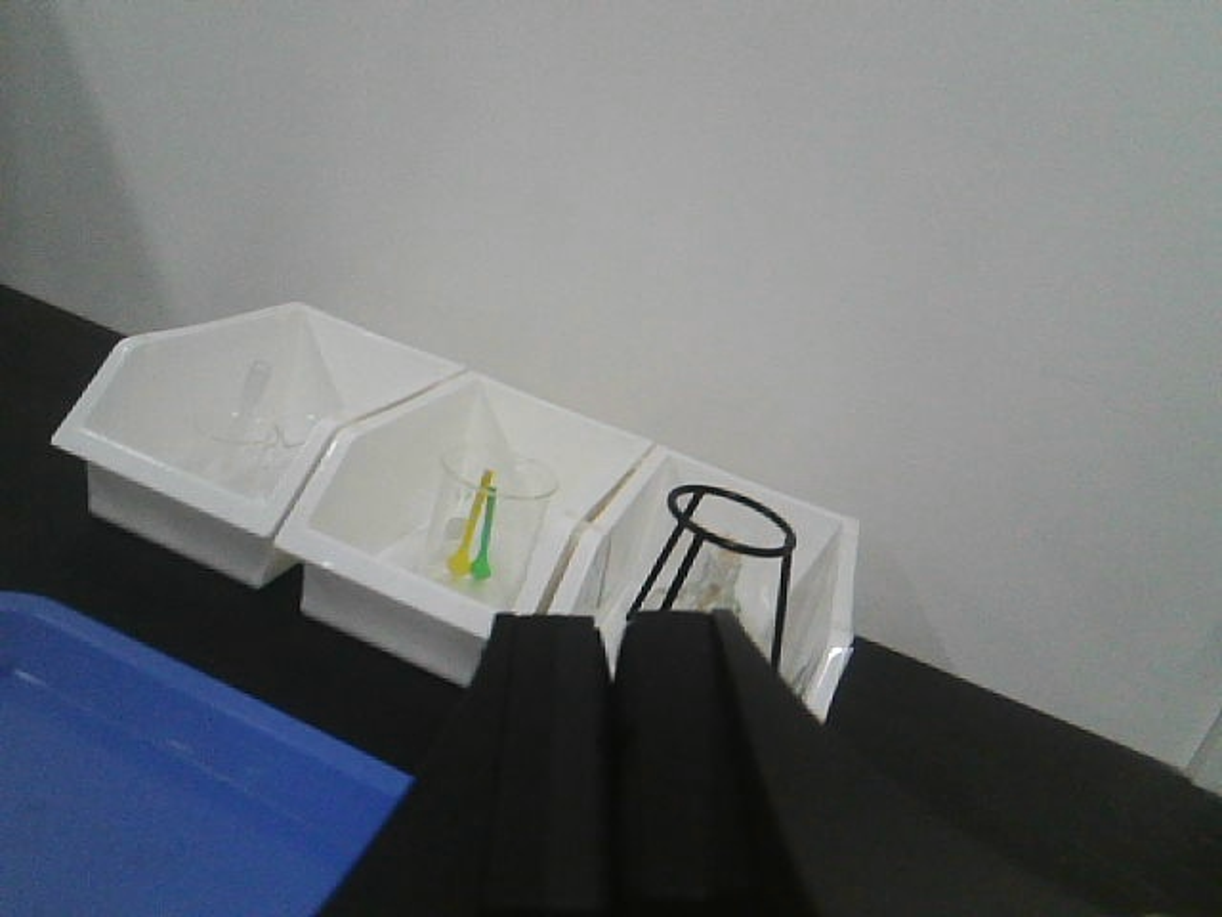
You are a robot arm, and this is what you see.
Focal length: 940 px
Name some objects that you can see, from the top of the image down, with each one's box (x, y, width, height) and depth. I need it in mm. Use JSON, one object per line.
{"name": "white plastic bin", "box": [52, 304, 410, 282], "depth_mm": 669}
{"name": "white plastic bin", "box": [279, 373, 370, 311], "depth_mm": 610}
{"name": "clear plastic cup", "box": [422, 445, 136, 166], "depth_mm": 583}
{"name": "white plastic bin", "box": [550, 447, 309, 271], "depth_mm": 591}
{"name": "black wire stand", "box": [628, 485, 168, 184], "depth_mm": 626}
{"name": "blue plastic tray", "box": [0, 592, 411, 325], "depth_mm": 430}

